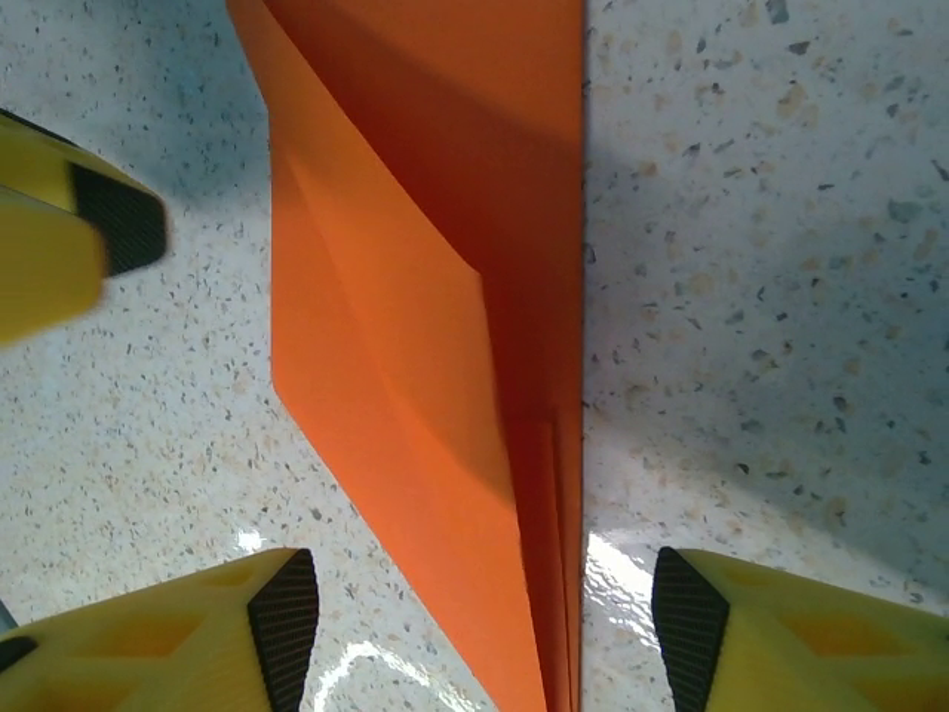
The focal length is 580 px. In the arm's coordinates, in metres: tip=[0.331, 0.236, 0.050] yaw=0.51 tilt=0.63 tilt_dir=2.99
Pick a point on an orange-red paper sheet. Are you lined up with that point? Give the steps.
Orange-red paper sheet: pixel (426, 152)
Spot straight below the gripper: (574, 505)
Offset right in the picture ~ -0.036 m
Offset up in the picture ~ 0.080 m
Picture right, in the arm's axes = (cos(yaw), sin(yaw)) = (cos(0.51), sin(0.51)) = (0.873, 0.488)
Picture up, in the arm's axes = (-sin(yaw), cos(yaw)) = (-0.488, 0.873)
Move = offset right * picture right + offset up * picture up = -0.036 * (0.873, 0.488) + 0.080 * (-0.488, 0.873) = (-0.070, 0.052) m
New position = tip + move = (0.331, 0.236) + (-0.070, 0.052) = (0.261, 0.288) m
Distance to move = sqrt((-0.070)**2 + 0.052**2) = 0.087 m
Lined up (within 0.02 m)? 0.087 >= 0.02, so no
